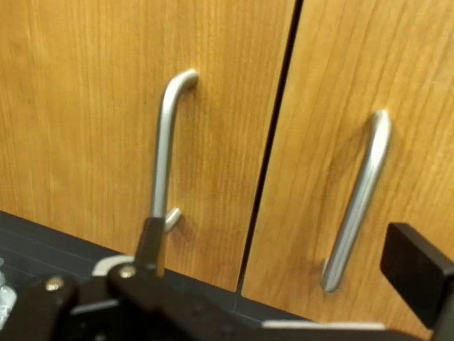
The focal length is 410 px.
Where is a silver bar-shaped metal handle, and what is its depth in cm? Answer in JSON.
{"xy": [337, 261], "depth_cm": 20.5}
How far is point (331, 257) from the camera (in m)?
0.21
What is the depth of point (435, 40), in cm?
17.6
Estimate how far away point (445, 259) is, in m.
0.13
